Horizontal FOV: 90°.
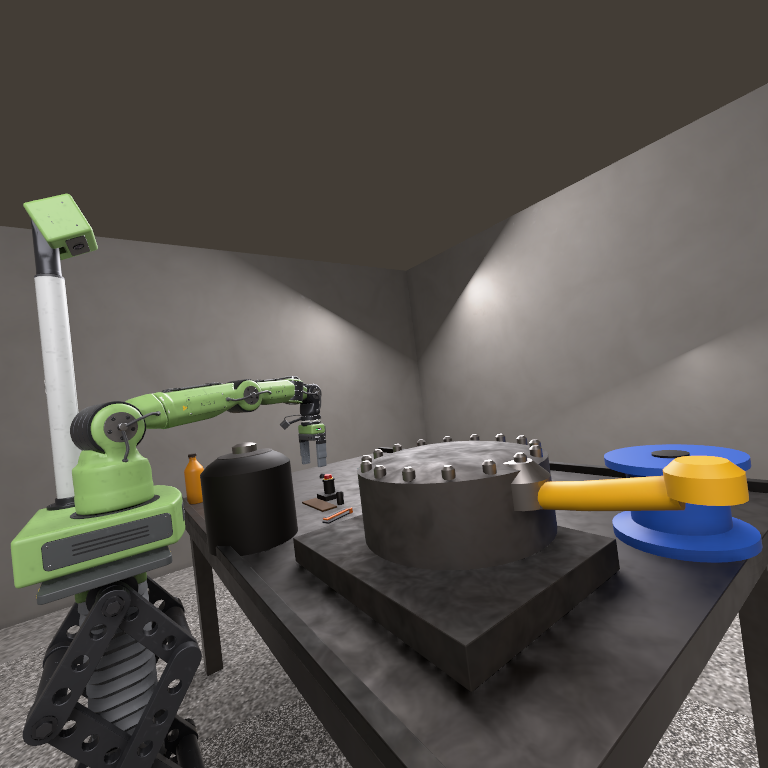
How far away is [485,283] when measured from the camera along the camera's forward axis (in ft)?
12.084

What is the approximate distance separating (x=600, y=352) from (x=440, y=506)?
2706 millimetres

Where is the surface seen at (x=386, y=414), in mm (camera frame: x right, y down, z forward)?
(28, 339, 4258)

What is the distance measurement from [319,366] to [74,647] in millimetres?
3263

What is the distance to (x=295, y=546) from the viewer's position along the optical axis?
0.954 m

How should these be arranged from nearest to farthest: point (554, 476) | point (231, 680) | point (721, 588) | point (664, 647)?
point (664, 647) < point (721, 588) < point (554, 476) < point (231, 680)

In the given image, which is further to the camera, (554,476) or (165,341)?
(165,341)

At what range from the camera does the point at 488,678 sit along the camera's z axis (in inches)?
20.22

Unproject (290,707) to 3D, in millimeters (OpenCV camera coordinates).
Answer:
(-370, 1280, 1515)

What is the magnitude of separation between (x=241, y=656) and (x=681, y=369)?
3052mm

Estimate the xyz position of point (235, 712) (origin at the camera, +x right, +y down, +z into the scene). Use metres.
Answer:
(-0.591, 1.307, 1.523)

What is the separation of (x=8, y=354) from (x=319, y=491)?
96.67 inches

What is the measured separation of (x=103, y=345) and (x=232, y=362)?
0.916 m

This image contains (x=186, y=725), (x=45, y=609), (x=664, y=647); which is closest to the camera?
(x=664, y=647)

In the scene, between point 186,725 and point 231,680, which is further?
point 231,680

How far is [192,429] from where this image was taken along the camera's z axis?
3122mm

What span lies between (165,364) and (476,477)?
9.986 feet

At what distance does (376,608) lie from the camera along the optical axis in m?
0.665

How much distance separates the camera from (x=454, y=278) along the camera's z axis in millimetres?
3996

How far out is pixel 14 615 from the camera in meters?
2.442

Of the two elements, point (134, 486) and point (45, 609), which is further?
point (45, 609)

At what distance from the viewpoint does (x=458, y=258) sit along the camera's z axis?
3928mm

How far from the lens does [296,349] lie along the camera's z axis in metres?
3.705
